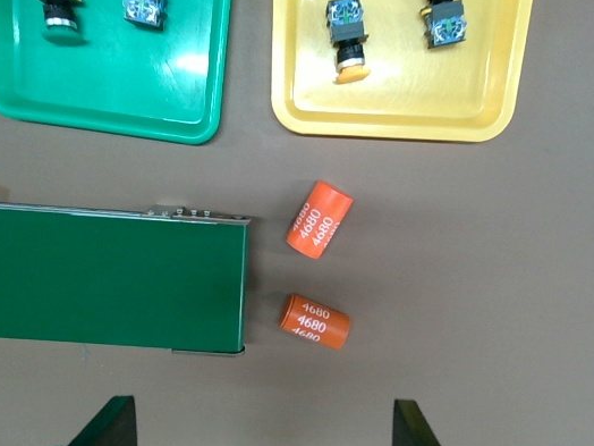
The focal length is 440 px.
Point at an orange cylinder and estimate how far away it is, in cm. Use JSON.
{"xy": [308, 319], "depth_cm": 53.0}
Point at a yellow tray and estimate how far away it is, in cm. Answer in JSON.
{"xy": [451, 92], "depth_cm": 49.3}
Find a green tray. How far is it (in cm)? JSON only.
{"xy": [134, 81], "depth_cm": 48.7}
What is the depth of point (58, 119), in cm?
47.5
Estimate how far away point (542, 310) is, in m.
0.567
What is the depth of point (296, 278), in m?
0.553
